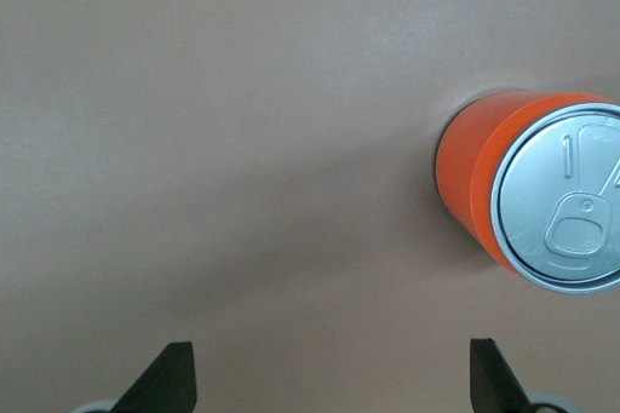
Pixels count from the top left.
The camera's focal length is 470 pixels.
[request] How far sideways must you move the gripper to be aligned with the grey pull-tab lid?
[reply] 20.0 cm right
[request] Give the vertical distance between the gripper's pointing direction and the grey pull-tab lid in the hand-mounted camera view.
[reply] 1.9 cm up
[request] Would moving the gripper 50 cm in its pointing direction leave it still before the grey pull-tab lid?
[reply] nope
